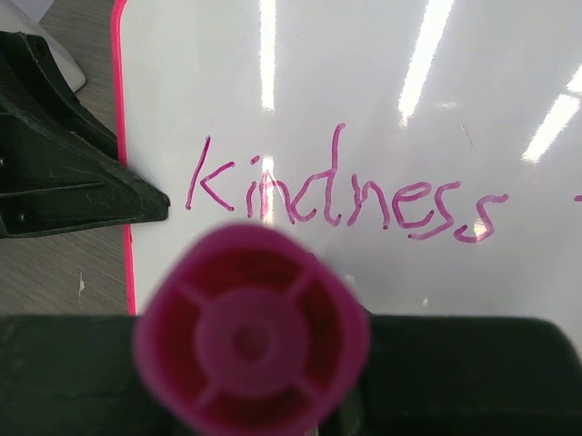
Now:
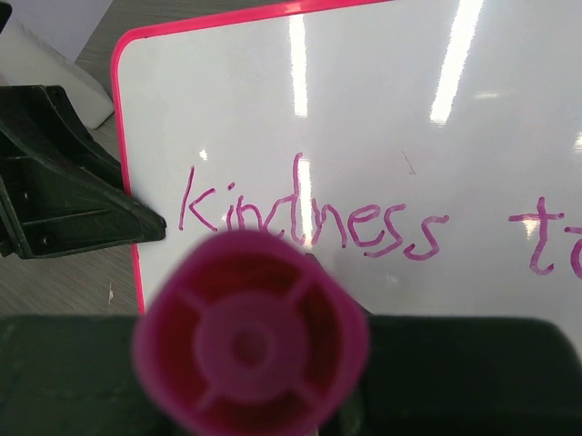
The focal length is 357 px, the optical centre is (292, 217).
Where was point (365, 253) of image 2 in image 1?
[409, 235]
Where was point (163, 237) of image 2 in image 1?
[165, 217]
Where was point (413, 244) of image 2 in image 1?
[465, 226]
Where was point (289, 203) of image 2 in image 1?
[325, 179]
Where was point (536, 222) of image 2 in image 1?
out of view
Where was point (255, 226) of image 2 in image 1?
[282, 205]
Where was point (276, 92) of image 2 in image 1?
[319, 53]
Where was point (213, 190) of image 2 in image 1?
[232, 164]
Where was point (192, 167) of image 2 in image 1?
[207, 137]
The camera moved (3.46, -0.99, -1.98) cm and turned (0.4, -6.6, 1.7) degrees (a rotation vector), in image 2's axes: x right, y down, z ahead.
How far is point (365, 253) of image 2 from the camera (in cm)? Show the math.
Same point in image 1: (409, 235)
Lens distortion: small
Without the rotation = (409, 235) rotated by (-0.4, 6.6, -1.7) degrees = (457, 234)
Shift in x = 457 − 365 = 92 px
Pixels from centre = 457 − 292 = 165 px
Depth = (focal length × move right − pixels from centre × move ahead) / shift = (357 × 3.46 − 165 × (-1.98)) / 92 = (1235.22 − (-326.7)) / 92 = 1561.92 / 92 = 17.0 cm
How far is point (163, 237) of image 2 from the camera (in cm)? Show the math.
Same point in image 1: (165, 217)
Lens distortion: small
Without the rotation = (165, 217) rotated by (-0.4, 6.6, -1.7) degrees = (210, 222)
Shift in x = 210 − 163 = 47 px
Pixels from centre = 210 − 292 = -82 px
Depth = (focal length × move right − pixels from centre × move ahead) / shift = (357 × 3.46 − (-82) × (-1.98)) / 47 = (1235.22 − 162.36) / 47 = 1072.86 / 47 = 22.8 cm
